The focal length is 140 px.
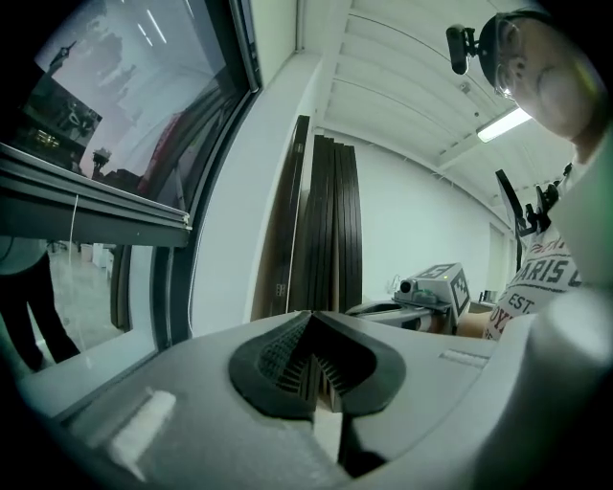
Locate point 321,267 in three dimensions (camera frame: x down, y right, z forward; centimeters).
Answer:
(12.1, 6.6, 71.3)

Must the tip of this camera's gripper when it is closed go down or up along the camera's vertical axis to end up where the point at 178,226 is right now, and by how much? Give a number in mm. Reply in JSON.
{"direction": "up", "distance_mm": 114}

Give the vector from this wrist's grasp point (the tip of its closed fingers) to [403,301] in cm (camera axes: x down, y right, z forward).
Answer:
(3.3, 13.3, 7.2)

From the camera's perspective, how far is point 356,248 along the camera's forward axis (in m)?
0.730

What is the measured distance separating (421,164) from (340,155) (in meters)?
1.926

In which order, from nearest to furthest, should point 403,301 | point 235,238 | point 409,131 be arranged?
point 403,301, point 235,238, point 409,131

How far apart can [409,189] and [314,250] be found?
190.9cm

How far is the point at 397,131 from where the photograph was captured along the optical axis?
1470mm

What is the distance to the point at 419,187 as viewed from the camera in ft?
5.753

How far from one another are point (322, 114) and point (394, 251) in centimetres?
192.9

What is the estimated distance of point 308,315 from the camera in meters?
0.099

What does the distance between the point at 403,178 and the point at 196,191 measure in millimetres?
2327

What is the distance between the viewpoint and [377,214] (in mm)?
1672

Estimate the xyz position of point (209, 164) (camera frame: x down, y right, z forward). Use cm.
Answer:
(-32.2, -40.1, 47.5)

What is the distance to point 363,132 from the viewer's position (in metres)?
1.642

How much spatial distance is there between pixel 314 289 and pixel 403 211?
67.90 inches

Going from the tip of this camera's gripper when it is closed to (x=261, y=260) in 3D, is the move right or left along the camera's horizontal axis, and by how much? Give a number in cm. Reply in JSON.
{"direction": "left", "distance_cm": 20.6}

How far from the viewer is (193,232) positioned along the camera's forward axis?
0.489 metres

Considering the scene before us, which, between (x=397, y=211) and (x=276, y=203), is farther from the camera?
(x=397, y=211)

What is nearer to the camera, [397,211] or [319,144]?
[319,144]

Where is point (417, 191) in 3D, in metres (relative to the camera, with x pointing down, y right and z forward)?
(-0.751, 1.583, 1.744)

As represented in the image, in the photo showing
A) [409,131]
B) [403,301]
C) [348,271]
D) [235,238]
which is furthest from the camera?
[409,131]

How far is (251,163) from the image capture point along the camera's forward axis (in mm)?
547

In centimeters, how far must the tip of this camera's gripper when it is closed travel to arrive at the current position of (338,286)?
64.5

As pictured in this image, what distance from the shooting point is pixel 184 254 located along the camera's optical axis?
484 millimetres

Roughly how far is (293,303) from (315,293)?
12.3 cm
